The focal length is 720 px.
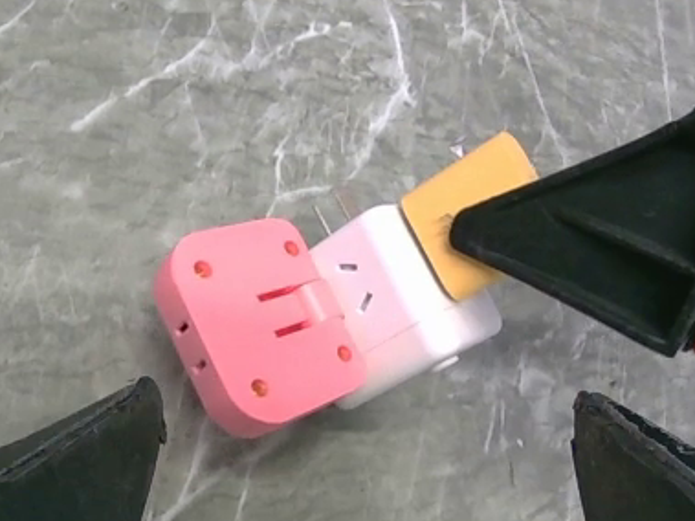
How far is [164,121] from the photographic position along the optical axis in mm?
300

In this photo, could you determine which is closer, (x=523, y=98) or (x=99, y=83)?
(x=99, y=83)

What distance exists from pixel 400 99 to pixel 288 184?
0.098 meters

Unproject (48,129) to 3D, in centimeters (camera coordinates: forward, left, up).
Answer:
(27.3, 10.9, 4.7)

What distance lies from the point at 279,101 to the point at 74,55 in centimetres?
8.8

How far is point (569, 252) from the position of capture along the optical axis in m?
0.216

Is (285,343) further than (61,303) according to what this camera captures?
No

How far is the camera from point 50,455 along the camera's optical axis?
10.4 cm

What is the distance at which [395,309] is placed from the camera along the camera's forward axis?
23.9 cm

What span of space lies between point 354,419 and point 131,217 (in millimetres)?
115

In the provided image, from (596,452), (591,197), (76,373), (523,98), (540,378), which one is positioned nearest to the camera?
(596,452)

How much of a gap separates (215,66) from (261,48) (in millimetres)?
30

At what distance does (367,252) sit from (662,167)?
95 millimetres

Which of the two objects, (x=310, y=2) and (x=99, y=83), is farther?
(x=310, y=2)

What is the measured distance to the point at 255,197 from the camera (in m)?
0.308

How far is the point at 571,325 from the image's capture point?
37.8 cm

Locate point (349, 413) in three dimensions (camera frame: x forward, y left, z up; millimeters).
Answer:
(285, -1, -62)

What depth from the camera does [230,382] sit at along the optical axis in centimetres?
20.7

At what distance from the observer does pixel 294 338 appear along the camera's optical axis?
0.228 m

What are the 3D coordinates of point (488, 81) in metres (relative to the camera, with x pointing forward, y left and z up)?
(0.432, -0.085, 0.106)

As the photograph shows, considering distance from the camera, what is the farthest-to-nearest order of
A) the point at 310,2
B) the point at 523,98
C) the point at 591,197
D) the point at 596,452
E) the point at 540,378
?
1. the point at 523,98
2. the point at 310,2
3. the point at 540,378
4. the point at 591,197
5. the point at 596,452

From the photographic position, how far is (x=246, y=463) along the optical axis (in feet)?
0.834

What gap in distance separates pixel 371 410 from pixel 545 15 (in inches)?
13.26
